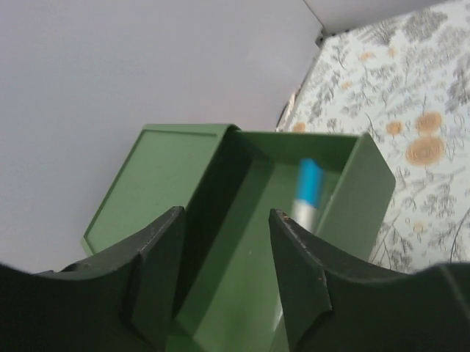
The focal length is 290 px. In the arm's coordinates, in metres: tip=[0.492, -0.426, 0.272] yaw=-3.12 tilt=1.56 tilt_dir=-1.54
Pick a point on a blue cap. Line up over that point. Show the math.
Blue cap: at (311, 174)
Where the gripper would land: (394, 309)
Gap right in the picture ≈ 0.014 m, after correcting for the viewing angle (in raw pixels, the point is left of the landing spot)
Gap up in the picture ≈ 0.070 m
Picture right, in the arm's axes = (cos(yaw), sin(yaw)) = (cos(-3.12), sin(-3.12)) = (-1.000, -0.022)
Picture up, in the arm's axes = (-sin(yaw), cos(yaw)) = (0.022, -1.000)
Move = gap right × picture right + gap up × picture up = 0.014 × (-1.000, -0.022) + 0.070 × (0.022, -1.000) = (-0.012, -0.070) m
Goal = tip + move = (0.492, -0.426) + (-0.012, -0.070) = (0.480, -0.496) m
Length of the move = √((-0.012)² + (-0.070)²) = 0.071 m
Lined up before moving (within 0.02 m)? 0.071 ≥ 0.02, so no
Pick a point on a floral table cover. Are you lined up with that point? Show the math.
Floral table cover: at (391, 80)
Where the gripper would land: (394, 309)
Gap right in the picture ≈ 0.100 m
Gap up in the picture ≈ 0.297 m
Picture right, in the arm's axes = (cos(yaw), sin(yaw)) = (cos(-3.12), sin(-3.12)) = (-1.000, -0.022)
Picture up, in the arm's axes = (-sin(yaw), cos(yaw)) = (0.022, -1.000)
Move = gap right × picture right + gap up × picture up = 0.100 × (-1.000, -0.022) + 0.297 × (0.022, -1.000) = (-0.093, -0.299) m
Goal = tip + move = (0.492, -0.426) + (-0.093, -0.299) = (0.399, -0.725) m
Length of the move = √((-0.093)² + (-0.299)²) = 0.313 m
Lined up (within 0.02 m)? 0.313 ≥ 0.02, so no
